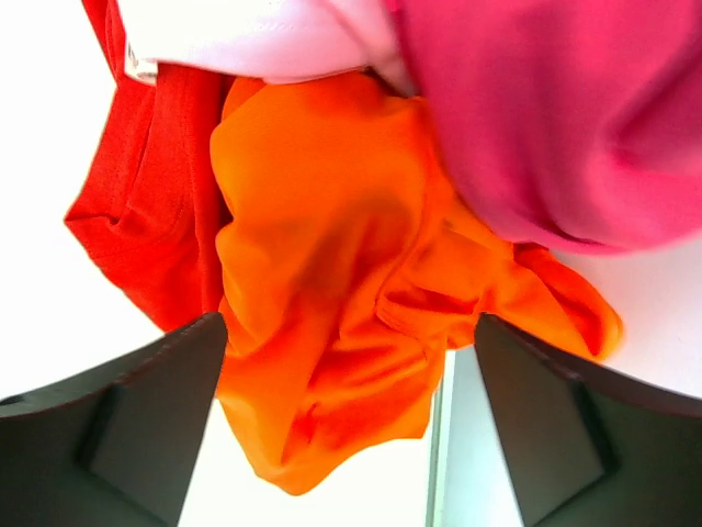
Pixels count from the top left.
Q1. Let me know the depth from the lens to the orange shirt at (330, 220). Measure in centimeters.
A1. Approximately 14.4 centimeters.

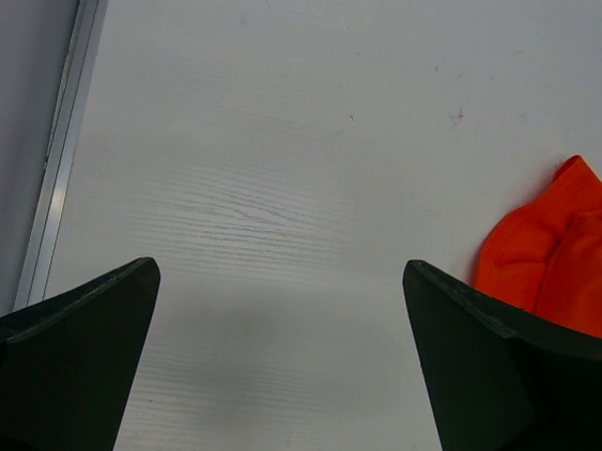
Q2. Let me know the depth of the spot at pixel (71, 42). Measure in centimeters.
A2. Approximately 29.6 centimeters.

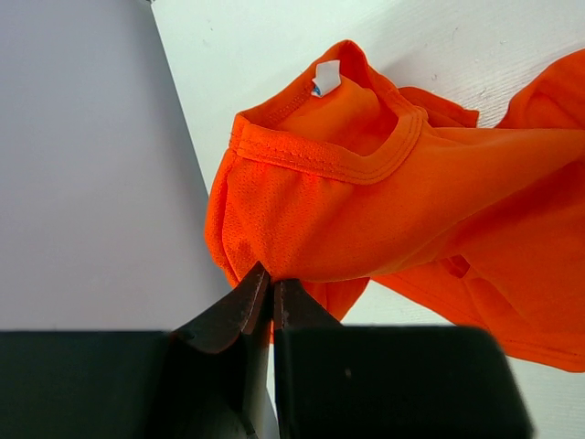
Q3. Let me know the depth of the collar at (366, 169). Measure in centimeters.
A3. Approximately 15.6 centimeters.

